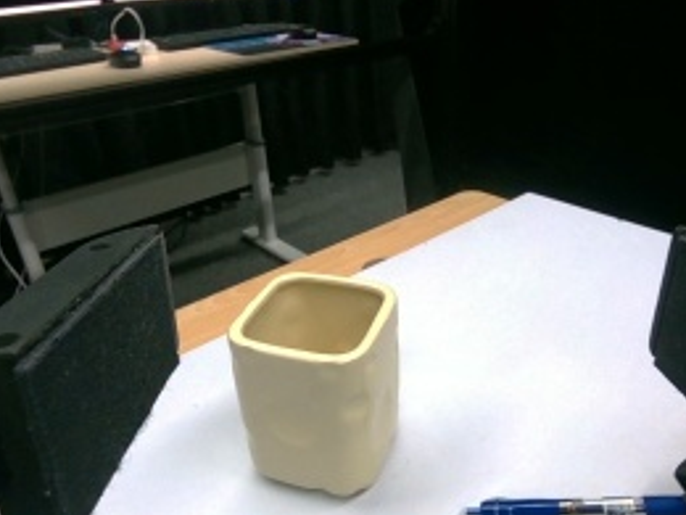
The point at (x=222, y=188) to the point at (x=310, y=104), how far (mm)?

802 millimeters

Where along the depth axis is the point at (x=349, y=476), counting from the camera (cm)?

32.3 centimeters

